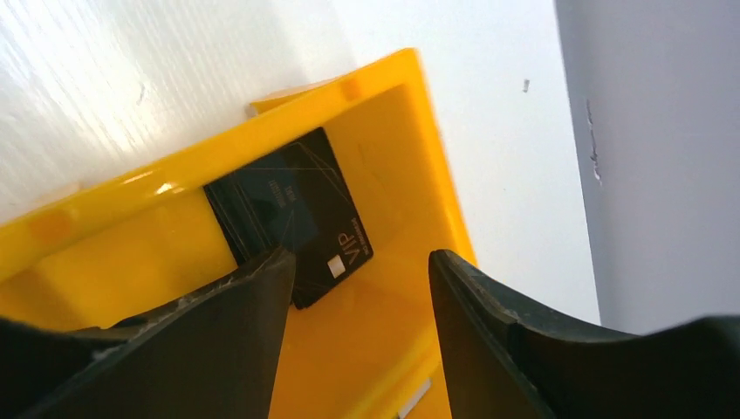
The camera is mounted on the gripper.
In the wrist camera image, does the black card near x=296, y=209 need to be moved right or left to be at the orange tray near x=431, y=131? Right.
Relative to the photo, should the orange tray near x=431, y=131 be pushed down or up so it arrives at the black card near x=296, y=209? Down.
